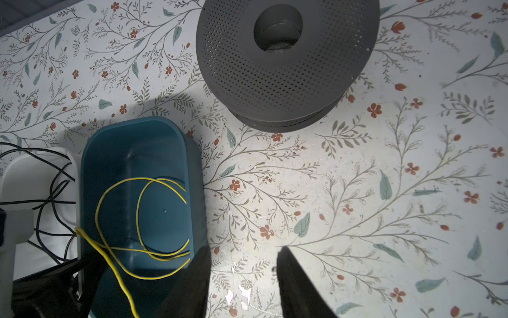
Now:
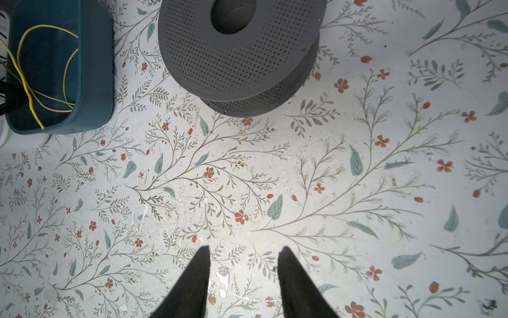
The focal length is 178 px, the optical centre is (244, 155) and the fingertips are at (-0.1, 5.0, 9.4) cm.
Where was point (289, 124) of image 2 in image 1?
[320, 143]
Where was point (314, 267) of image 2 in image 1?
[339, 285]
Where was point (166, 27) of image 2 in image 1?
[205, 38]
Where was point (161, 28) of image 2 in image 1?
[199, 38]
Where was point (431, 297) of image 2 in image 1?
out of view
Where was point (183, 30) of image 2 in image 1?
[224, 43]
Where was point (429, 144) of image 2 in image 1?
[458, 175]
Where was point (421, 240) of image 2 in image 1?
[445, 266]
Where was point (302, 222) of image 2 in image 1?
[328, 241]
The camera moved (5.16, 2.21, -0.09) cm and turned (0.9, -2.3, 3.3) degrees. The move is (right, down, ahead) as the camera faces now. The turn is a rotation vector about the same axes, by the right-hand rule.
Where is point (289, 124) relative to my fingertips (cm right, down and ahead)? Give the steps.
In image 1: (320, 143)
Lens distortion: small
With the camera's turn undone = (320, 143) rotated by (-0.9, 2.3, -3.3) degrees = (328, 141)
Shift in x = 328 - 289 = 39 px
Pixels from centre = 328 - 244 = 84 px
Depth = (focal length * move right - pixels from centre * move ahead) / shift = (178 * 5.16 - 84 * (-0.09)) / 39 = (918.48 - (-7.56)) / 39 = 926.04 / 39 = 23.7 cm
Right of the camera ≈ 6.0 cm
Down from the camera ≈ -3.8 cm
From the fingertips = (right, down, depth) - fingertips = (6.0, -3.8, 23.7) - (-0.1, 5.0, 9.4) = (6.1, -8.8, 14.3) cm
Between the fingers? no
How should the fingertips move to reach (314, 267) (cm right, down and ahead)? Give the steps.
In image 1: (339, 285)
Lens distortion: small
With the camera's turn undone = (339, 285) rotated by (-0.9, 2.3, -3.3) degrees = (357, 286)
Shift in x = 357 - 314 = 43 px
Pixels from centre = 357 - 244 = 113 px
Depth = (focal length * move right - pixels from centre * move ahead) / shift = (178 * 5.16 - 113 * (-0.09)) / 43 = (918.48 - (-10.17)) / 43 = 928.65 / 43 = 21.6 cm
Right of the camera ≈ 8.5 cm
Down from the camera ≈ 12.7 cm
From the fingertips = (right, down, depth) - fingertips = (8.5, 12.7, 21.6) - (-0.1, 5.0, 9.4) = (8.6, 7.7, 12.2) cm
Between the fingers? no
